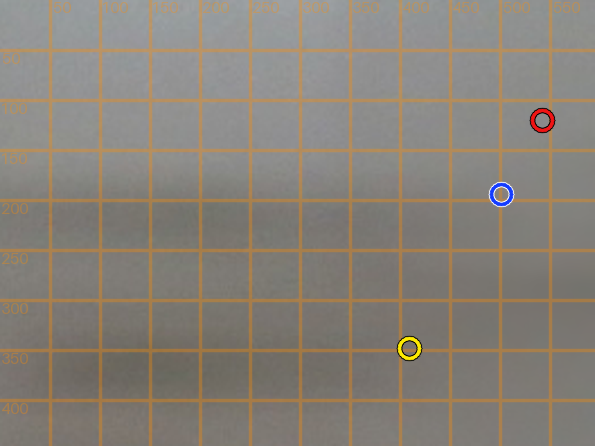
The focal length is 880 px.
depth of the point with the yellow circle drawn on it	0.586 m
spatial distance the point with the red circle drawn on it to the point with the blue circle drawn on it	0.050 m
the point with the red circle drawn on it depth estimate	0.559 m
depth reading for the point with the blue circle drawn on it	0.567 m
